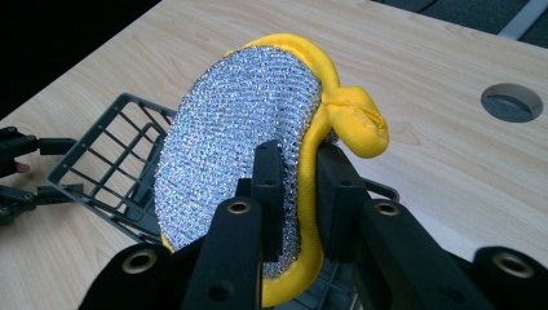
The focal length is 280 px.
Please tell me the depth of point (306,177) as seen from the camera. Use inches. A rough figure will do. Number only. 4
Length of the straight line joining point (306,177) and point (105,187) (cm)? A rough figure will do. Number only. 23
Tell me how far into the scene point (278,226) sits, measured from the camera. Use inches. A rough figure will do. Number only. 3
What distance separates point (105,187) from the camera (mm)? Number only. 252
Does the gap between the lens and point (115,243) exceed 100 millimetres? yep
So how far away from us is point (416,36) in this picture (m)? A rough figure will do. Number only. 0.34
